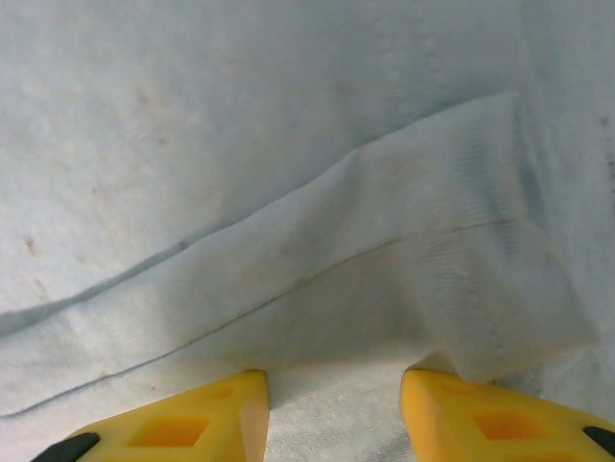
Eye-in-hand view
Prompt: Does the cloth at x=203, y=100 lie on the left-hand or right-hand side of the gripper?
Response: I'd say left.

